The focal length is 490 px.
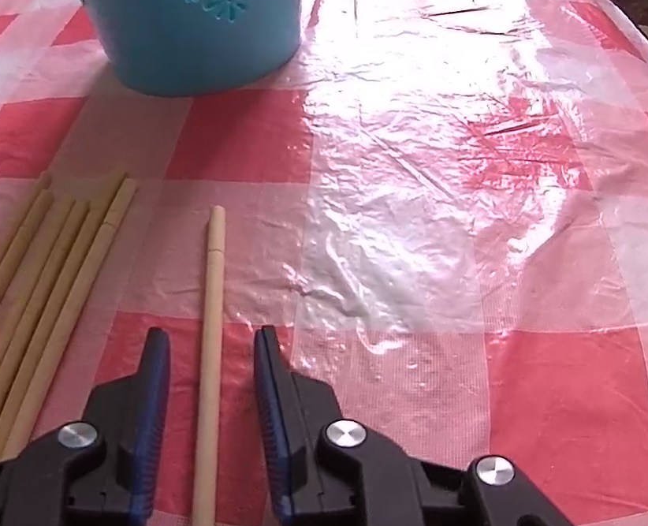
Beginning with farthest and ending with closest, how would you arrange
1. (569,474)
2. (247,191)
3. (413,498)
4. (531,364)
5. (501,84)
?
(501,84) → (247,191) → (531,364) → (569,474) → (413,498)

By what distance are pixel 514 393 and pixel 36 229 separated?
169 mm

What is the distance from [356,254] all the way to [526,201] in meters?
0.07

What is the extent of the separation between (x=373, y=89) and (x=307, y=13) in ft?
0.27

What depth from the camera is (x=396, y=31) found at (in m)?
0.23

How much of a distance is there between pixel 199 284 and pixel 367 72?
12.7 cm

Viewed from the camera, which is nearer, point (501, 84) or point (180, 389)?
point (180, 389)

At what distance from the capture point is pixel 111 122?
0.19 meters

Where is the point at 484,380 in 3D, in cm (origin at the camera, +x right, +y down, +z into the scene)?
(4.5, 3.2, 12.6)

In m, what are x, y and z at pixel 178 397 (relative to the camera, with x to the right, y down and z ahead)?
(-0.038, 0.037, 0.124)

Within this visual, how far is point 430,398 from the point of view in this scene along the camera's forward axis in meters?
0.12

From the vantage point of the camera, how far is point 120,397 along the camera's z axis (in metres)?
0.09

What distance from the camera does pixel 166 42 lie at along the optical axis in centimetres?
17.6

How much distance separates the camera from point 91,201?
0.17 meters

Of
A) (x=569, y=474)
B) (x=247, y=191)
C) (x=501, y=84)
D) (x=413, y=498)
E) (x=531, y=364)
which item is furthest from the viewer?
(x=501, y=84)

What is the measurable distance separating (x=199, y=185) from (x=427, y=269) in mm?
86

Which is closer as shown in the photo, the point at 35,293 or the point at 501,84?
the point at 35,293

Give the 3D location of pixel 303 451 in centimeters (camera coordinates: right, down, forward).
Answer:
(-0.2, 3.3, 8.0)

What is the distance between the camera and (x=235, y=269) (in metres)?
0.15

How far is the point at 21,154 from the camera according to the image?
0.596 ft

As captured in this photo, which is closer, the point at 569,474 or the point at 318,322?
the point at 569,474

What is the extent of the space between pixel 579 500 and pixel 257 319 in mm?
106

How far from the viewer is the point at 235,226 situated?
0.522 feet
